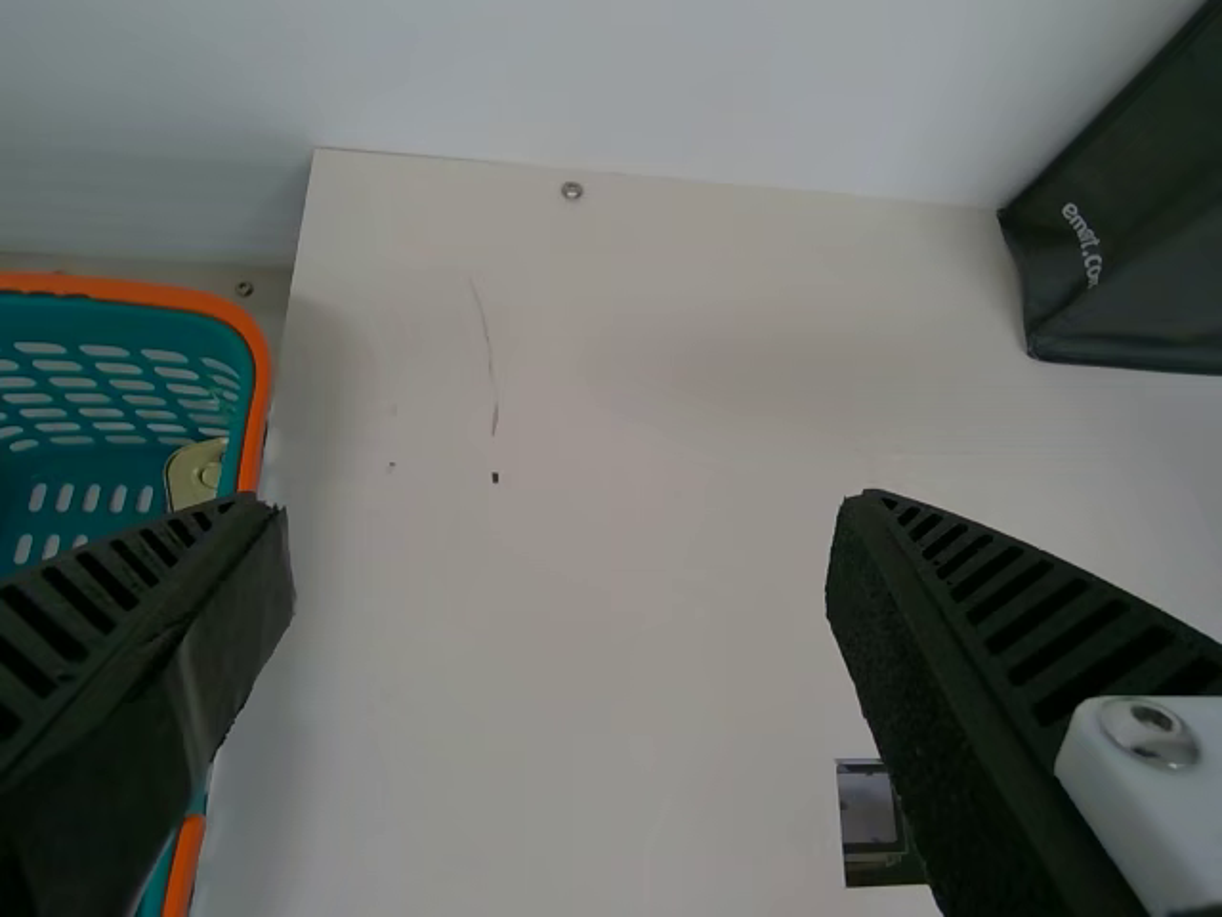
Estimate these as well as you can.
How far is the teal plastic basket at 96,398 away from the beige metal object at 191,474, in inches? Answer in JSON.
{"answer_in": 2.9}
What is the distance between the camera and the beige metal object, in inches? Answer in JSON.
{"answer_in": 19.6}
